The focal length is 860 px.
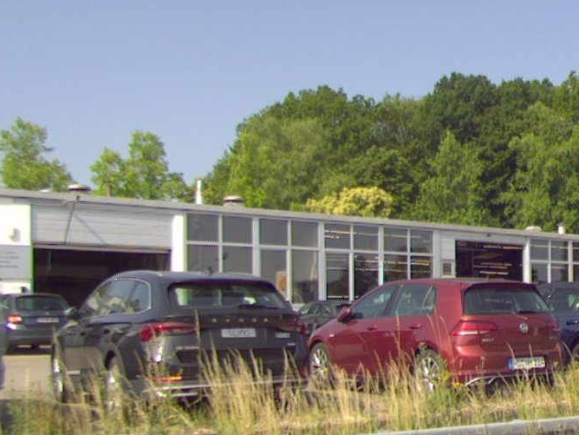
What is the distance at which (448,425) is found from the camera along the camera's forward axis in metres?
6.13

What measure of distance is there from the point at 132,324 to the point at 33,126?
241ft

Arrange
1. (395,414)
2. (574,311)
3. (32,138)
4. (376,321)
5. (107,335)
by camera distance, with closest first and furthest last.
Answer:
(395,414) → (107,335) → (376,321) → (574,311) → (32,138)

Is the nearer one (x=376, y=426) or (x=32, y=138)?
(x=376, y=426)

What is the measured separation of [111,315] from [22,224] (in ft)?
65.5

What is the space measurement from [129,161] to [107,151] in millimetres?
9223

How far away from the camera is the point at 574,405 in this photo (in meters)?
7.28

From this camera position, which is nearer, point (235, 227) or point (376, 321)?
point (376, 321)

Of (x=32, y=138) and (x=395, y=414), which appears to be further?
(x=32, y=138)

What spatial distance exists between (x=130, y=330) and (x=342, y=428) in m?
2.96

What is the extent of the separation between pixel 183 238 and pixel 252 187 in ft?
173

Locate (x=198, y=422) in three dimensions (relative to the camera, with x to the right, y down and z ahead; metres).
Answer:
(-0.66, 1.47, 6.63)

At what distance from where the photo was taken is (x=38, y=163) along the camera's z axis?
3220 inches

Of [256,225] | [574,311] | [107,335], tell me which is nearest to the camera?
[107,335]

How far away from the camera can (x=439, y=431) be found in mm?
6133

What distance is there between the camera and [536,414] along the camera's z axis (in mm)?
6532

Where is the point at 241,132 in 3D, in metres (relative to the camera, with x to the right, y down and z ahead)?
(-3.95, -7.40, 84.20)

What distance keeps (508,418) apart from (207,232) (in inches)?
1145

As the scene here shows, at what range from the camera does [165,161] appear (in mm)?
81244

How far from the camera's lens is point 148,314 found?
817 cm

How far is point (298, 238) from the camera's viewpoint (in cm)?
3390

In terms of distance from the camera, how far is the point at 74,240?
28936mm

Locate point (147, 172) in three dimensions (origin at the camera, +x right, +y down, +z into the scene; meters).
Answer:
(-11.87, -3.61, 81.50)
